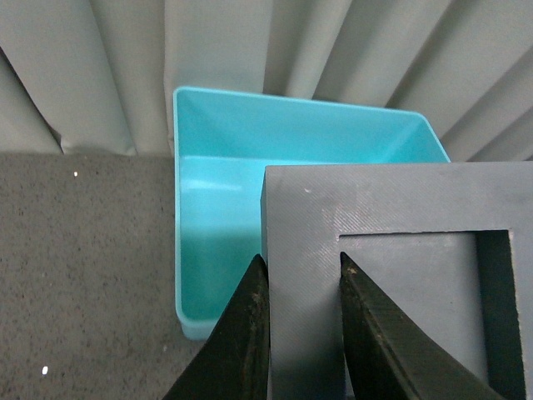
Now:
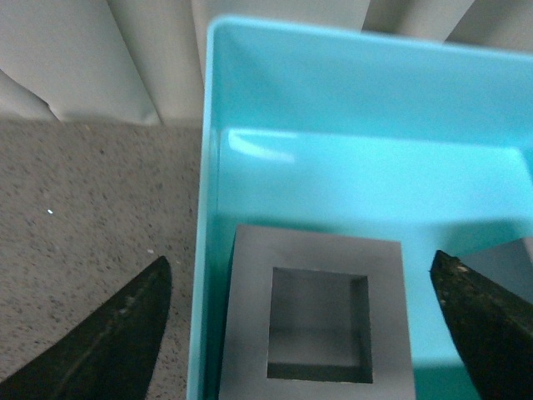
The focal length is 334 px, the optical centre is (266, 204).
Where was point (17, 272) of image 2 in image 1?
[42, 250]
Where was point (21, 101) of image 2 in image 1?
[42, 139]
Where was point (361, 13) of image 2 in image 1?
[260, 84]
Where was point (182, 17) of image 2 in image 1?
[157, 87]
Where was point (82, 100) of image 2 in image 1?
[89, 136]
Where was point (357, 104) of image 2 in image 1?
[268, 137]
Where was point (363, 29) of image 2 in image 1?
[264, 93]
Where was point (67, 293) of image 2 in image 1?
[79, 262]
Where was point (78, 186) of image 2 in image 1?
[82, 195]
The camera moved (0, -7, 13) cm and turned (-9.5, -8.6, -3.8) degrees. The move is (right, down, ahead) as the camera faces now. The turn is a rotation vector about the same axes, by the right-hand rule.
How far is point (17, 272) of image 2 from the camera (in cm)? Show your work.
In image 1: (42, 250)
Lens distortion: small
With the camera's turn undone = (42, 250) rotated by (9.5, 8.6, 3.8) degrees = (109, 181)
Shift in x = 109 - 17 = 92 px
Pixels from centre = 109 - 266 = -157 px
Depth = (focal length × move right - pixels from centre × move ahead) / shift = (334 × 0 - (-157) × 13) / 92 = (0 - (-2041)) / 92 = 2041 / 92 = 22.2 cm
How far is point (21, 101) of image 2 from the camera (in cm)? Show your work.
In image 1: (42, 139)
Lens distortion: small
With the camera's turn undone = (42, 139) rotated by (9.5, 8.6, 3.8) degrees = (106, 74)
Shift in x = 106 - 21 = 85 px
Pixels from centre = 106 - 266 = -160 px
Depth = (focal length × move right - pixels from centre × move ahead) / shift = (334 × 0 - (-160) × 13) / 85 = (0 - (-2080)) / 85 = 2080 / 85 = 24.5 cm
